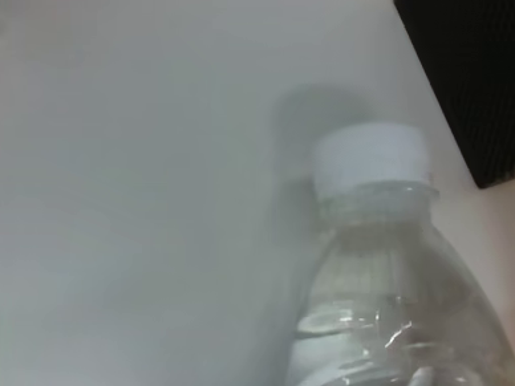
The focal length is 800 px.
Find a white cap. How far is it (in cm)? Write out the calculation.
Position in the image: (367, 153)
Opposite edges: (315, 166), (428, 150)
Size in pixels = sqrt((428 - 315)^2 + (166 - 150)^2) = 114 px
Physical size ≈ 3.1 cm
Depth = focal length * physical size / size in pixels = 800 * 3.1 / 114 = 21.8 cm
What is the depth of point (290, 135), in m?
0.250
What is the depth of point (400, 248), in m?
0.206
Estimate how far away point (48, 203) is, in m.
0.232
